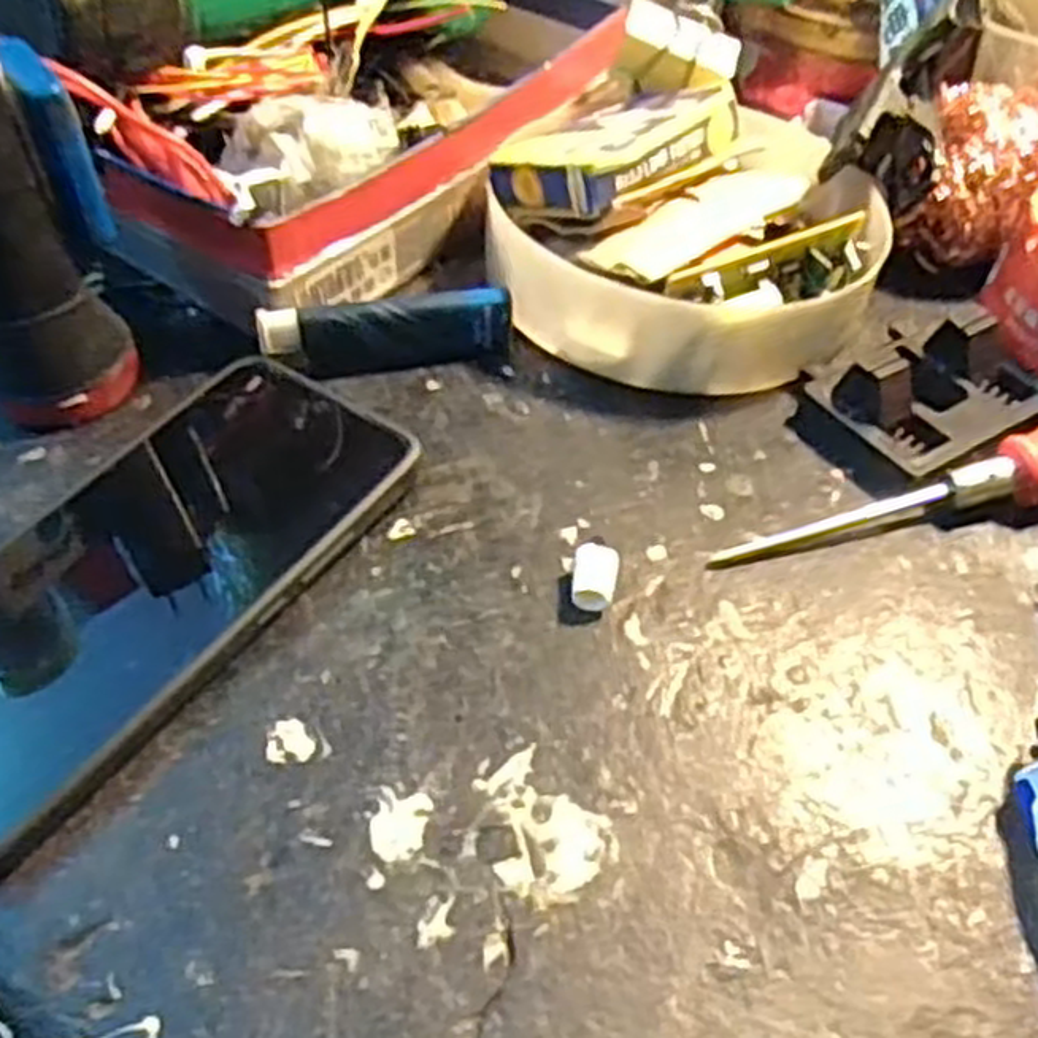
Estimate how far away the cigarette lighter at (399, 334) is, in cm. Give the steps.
Endpoints: (258, 340), (512, 327)
True span ≈ 8.3 cm
Apparent span = sqrt((512 - 258)^2 + (340 - 327)^2) = 254 px
Focal length ≈ 1100 px
Distance = focal length * true span / apparent span = 1100 * 8.3 / 254 = 35.9 cm
